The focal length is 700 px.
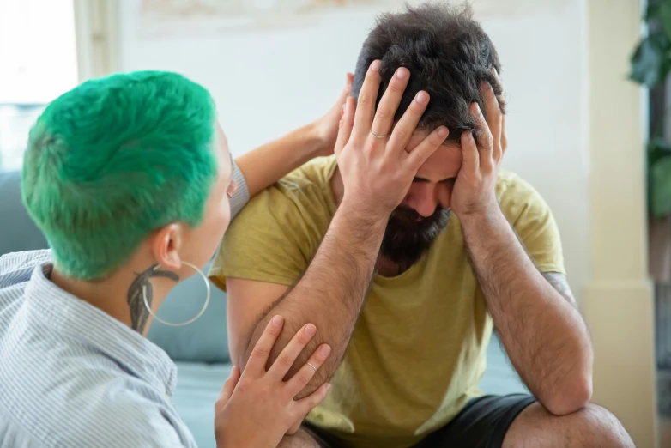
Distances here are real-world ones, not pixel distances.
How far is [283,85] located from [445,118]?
138cm

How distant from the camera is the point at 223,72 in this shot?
8.36ft

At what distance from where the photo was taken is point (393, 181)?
122 cm

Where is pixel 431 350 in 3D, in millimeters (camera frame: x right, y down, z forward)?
(197, 261, 1438)

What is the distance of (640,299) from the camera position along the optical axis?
223 centimetres

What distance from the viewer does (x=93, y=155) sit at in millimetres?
808

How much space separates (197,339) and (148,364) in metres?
1.23

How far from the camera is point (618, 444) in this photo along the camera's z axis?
1.18 metres

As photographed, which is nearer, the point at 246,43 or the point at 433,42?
the point at 433,42

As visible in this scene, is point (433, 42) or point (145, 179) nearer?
point (145, 179)

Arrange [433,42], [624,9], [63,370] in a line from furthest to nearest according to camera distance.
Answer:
1. [624,9]
2. [433,42]
3. [63,370]

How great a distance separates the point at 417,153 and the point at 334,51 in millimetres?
1337

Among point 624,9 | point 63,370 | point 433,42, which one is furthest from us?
point 624,9

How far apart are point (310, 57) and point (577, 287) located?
1210 mm

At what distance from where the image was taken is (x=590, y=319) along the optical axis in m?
2.26

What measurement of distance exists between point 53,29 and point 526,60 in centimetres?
182

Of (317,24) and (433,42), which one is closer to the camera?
(433,42)

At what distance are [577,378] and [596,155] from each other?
1154 millimetres

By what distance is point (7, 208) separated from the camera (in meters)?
2.02

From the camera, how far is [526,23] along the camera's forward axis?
2.28 metres

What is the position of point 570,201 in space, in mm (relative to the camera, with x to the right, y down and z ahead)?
(777, -75, 2312)

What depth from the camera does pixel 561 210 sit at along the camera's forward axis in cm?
232

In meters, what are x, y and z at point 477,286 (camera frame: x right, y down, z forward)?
(0.29, 0.13, 1.45)
